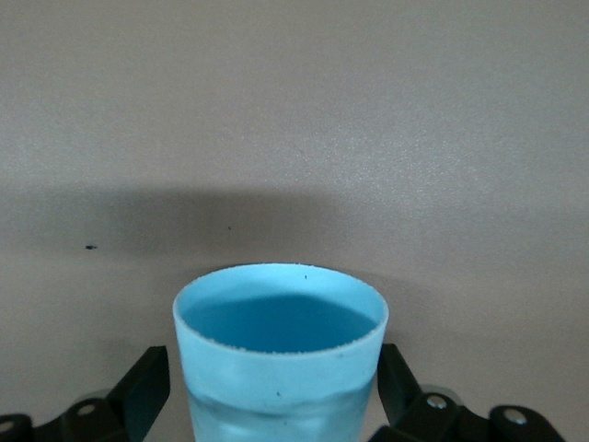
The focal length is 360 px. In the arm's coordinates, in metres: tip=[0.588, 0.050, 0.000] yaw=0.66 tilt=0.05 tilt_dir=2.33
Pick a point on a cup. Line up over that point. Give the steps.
Cup: at (281, 340)
Spot straight below the gripper: (273, 352)
Gap right in the picture ≈ 0.004 m
Gap up in the picture ≈ 0.006 m
Picture right, in the arm's axes = (cos(yaw), sin(yaw)) = (cos(0.66), sin(0.66)) = (0.790, 0.613)
Picture up, in the arm's axes = (-sin(yaw), cos(yaw)) = (-0.613, 0.790)
Move = gap right × picture right + gap up × picture up = 0.004 × (0.790, 0.613) + 0.006 × (-0.613, 0.790) = (-0.001, 0.007) m
Goal = tip + move = (0.588, 0.050) + (-0.001, 0.007) = (0.587, 0.057) m
Distance to move = √((-0.001)² + 0.007²) = 0.007 m
Lined up before moving (within 0.02 m)? 0.007 < 0.02, so yes
